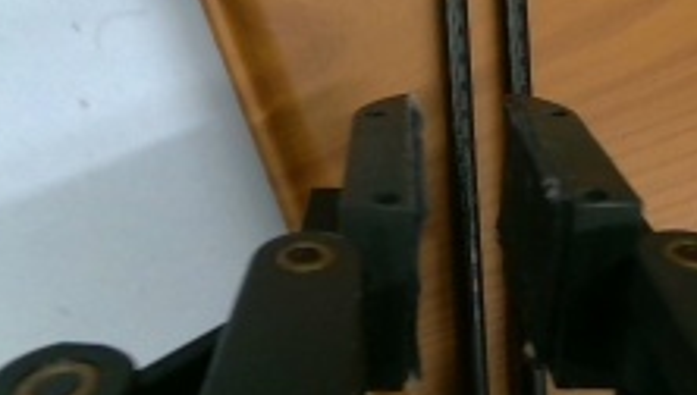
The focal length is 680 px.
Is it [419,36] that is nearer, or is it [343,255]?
[343,255]

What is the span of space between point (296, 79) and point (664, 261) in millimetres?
72

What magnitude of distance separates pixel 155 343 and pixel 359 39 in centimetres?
6.4

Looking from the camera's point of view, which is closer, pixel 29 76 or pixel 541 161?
pixel 541 161

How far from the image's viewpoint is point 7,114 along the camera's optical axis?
0.119 m

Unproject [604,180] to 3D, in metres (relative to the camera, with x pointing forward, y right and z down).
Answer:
(0.079, 0.031, -0.002)

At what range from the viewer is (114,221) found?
4.78 inches

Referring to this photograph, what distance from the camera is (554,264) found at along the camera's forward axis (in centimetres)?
7.9

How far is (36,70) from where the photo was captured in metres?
0.119

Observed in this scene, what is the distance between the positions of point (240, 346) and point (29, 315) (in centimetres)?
7.2

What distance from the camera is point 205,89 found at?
123 mm

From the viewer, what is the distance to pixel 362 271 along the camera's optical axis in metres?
0.074

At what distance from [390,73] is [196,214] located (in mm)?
43

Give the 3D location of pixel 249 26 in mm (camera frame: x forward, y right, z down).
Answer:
(118, -17, -30)

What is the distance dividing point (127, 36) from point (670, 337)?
3.91 inches

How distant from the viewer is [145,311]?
123mm

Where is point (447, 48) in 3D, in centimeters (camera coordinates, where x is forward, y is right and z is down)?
(12.2, 1.8, -2.7)

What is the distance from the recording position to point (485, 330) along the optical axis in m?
0.120

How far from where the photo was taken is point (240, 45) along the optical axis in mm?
116

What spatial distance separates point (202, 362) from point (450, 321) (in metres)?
0.055

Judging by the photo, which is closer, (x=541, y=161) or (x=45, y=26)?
(x=541, y=161)
